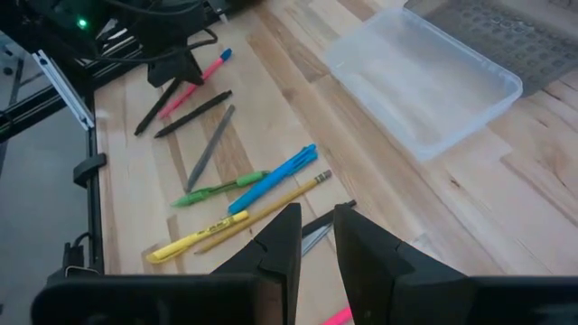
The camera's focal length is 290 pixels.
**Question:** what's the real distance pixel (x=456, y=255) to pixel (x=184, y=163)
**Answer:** 36.0cm.

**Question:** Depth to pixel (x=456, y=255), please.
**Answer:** 27.9cm.

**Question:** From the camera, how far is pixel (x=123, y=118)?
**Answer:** 52.9cm.

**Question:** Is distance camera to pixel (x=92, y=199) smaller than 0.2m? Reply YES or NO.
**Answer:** NO.

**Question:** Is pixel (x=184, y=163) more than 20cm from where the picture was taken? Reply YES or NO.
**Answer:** YES.

